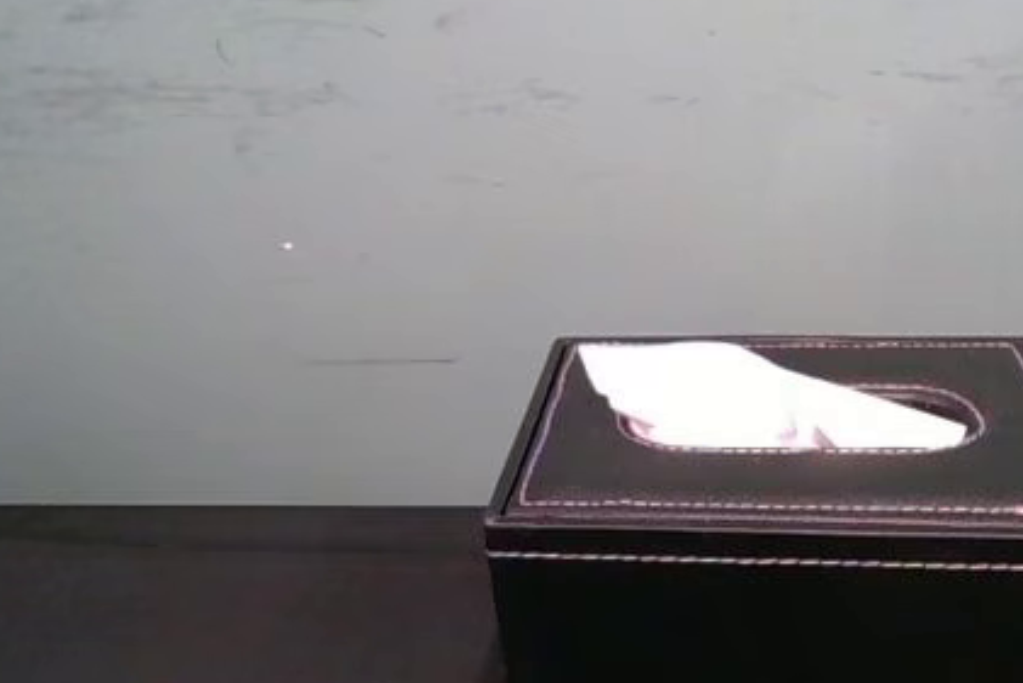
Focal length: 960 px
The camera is 24.4 cm above the table.
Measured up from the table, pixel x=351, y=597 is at 0.0 cm.
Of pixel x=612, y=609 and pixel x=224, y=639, pixel x=224, y=639 is lower.
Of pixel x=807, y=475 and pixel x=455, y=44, pixel x=455, y=44 is higher.
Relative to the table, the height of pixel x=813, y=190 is 7.3 cm.
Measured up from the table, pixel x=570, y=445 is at 9.6 cm.
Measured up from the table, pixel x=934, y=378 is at 9.7 cm.
